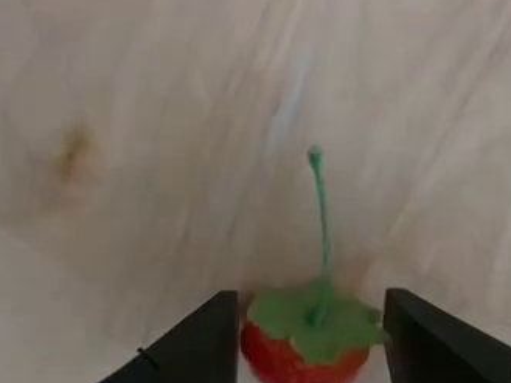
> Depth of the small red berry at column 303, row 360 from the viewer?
about 10.1 centimeters
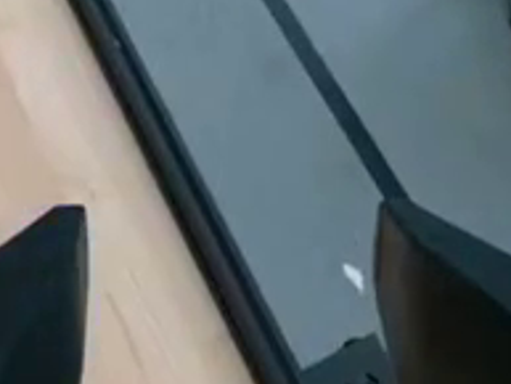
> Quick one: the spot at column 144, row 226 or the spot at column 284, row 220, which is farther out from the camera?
the spot at column 284, row 220
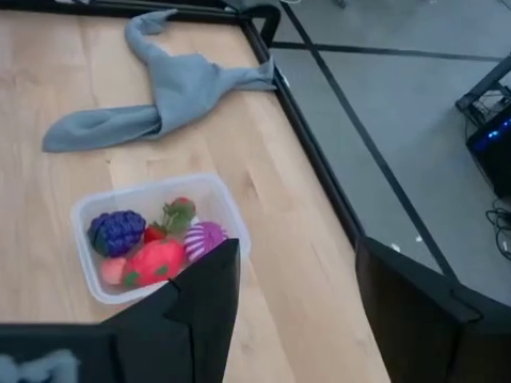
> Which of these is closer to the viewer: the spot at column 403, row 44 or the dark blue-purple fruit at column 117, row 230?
the dark blue-purple fruit at column 117, row 230
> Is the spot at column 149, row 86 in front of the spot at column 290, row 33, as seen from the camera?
yes
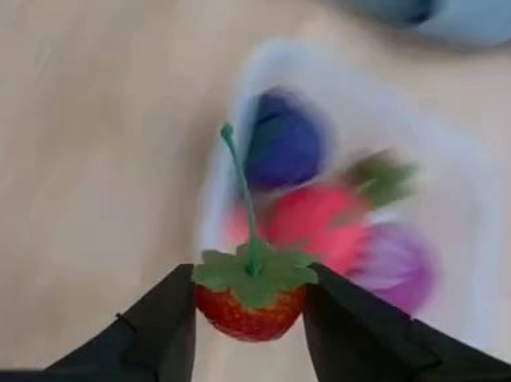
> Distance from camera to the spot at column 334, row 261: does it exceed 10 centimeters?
yes
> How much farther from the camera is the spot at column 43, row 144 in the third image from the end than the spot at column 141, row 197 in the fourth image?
29.7 centimeters
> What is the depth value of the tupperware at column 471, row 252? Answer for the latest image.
about 33.1 centimeters
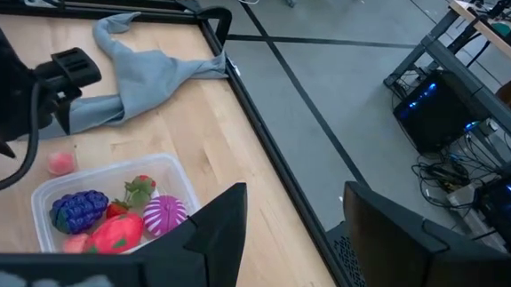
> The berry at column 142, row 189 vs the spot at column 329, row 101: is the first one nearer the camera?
yes
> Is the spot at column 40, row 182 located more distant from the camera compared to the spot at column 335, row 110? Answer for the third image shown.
no
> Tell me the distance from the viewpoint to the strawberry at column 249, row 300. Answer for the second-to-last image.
about 9.0 centimeters
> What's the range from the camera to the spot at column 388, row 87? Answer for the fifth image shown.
about 267.2 centimeters
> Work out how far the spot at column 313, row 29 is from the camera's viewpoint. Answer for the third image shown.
about 246.3 centimeters
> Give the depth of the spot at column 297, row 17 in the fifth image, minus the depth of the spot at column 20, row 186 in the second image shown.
232.3 centimeters
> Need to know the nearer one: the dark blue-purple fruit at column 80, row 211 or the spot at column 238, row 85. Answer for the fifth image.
the dark blue-purple fruit at column 80, row 211
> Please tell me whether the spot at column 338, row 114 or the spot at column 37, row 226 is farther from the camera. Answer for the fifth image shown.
the spot at column 338, row 114
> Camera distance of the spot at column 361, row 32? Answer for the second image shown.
about 218.8 centimeters
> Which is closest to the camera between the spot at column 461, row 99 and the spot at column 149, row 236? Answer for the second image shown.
the spot at column 149, row 236
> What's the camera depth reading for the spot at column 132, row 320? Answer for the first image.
about 11.2 centimeters
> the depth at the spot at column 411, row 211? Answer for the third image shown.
about 180.7 centimeters
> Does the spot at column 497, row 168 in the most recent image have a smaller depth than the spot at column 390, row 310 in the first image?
no
